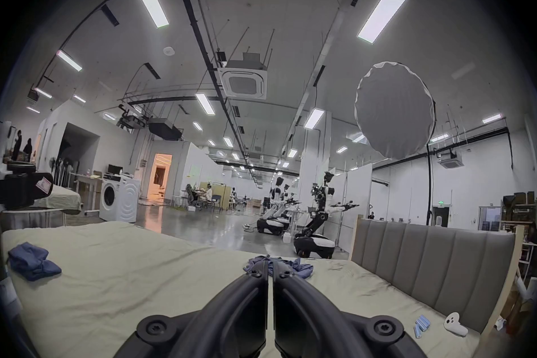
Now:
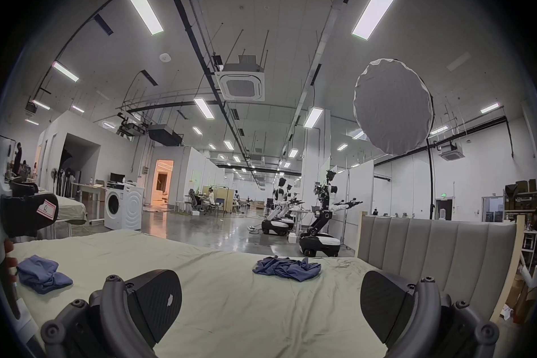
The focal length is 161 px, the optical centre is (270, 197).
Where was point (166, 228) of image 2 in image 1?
[161, 222]
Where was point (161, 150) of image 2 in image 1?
[160, 143]
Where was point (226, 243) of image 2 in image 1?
[221, 239]
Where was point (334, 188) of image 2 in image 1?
[331, 190]
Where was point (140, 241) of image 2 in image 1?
[132, 233]
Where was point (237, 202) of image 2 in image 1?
[234, 199]
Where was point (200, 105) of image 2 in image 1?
[201, 100]
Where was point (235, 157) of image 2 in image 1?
[234, 154]
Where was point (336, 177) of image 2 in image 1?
[333, 179]
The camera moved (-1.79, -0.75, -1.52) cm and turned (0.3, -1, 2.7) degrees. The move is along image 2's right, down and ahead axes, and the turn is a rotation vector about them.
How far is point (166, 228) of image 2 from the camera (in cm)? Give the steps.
Same point in image 1: (161, 222)
Lens distortion: too large to triangulate
Depth ≈ 323.6 cm
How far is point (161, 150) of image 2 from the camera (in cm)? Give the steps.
Same point in image 1: (160, 143)
Lens distortion: too large to triangulate
Depth ≈ 640.9 cm
